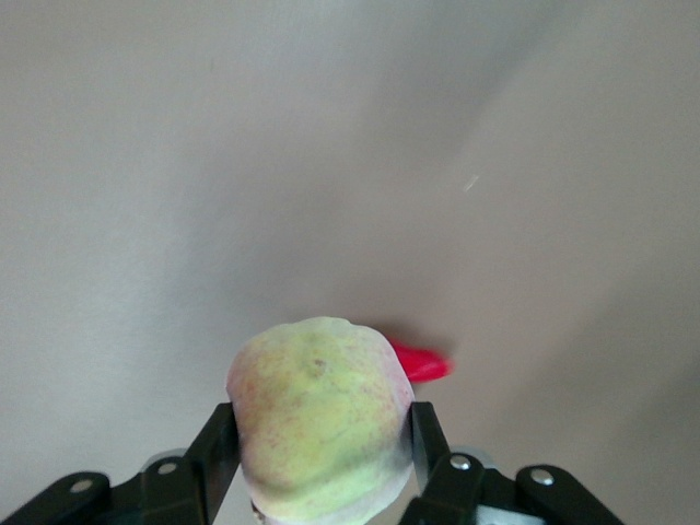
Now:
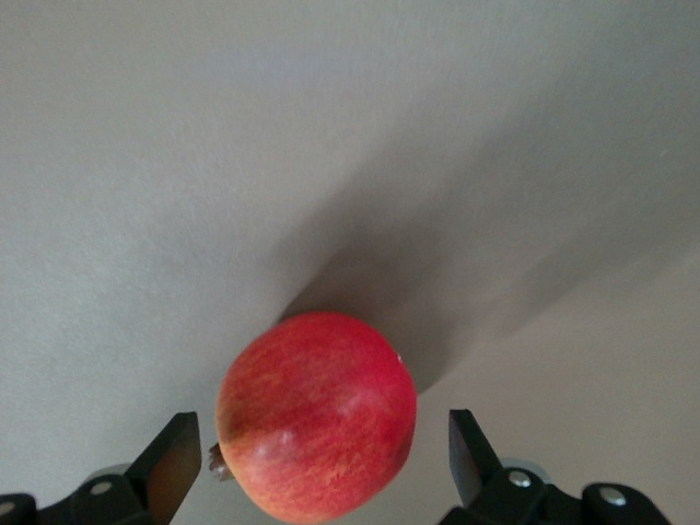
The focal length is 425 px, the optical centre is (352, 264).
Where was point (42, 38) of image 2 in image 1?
[243, 335]
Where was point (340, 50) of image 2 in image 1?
[360, 312]
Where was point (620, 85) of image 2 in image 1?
[471, 297]
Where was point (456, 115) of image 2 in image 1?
[410, 321]
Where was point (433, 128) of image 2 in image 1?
[402, 328]
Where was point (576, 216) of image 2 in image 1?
[467, 341]
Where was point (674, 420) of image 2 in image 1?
[532, 402]
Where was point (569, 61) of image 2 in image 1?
[449, 295]
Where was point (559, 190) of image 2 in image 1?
[457, 335]
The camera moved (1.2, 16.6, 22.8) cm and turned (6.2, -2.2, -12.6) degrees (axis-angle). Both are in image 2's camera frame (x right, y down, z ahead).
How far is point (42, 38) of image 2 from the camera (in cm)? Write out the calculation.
Same point in image 1: (243, 335)
Lens distortion: small
With the camera's turn undone = (243, 335) rotated by (-6.2, 2.2, 12.6) degrees = (240, 358)
Shift in y = 358 - 38 = 320 px
Pixels from centre = 358 - 264 = 94 px
Depth = (focal length * move down - pixels from centre * move ahead) / shift = (425 * 16.6 - 94 * 22.8) / 320 = (7055 - 2143.2) / 320 = 4911.8 / 320 = 15.3 cm
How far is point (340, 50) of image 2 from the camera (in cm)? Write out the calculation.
Same point in image 1: (360, 312)
Lens distortion: small
With the camera's turn undone = (360, 312) rotated by (-6.2, 2.2, 12.6) degrees = (361, 361)
Shift in y = 361 - 50 = 311 px
Pixels from centre = 361 - 264 = 97 px
Depth = (focal length * move down - pixels from centre * move ahead) / shift = (425 * 16.6 - 97 * 22.8) / 311 = (7055 - 2211.6) / 311 = 4843.4 / 311 = 15.6 cm
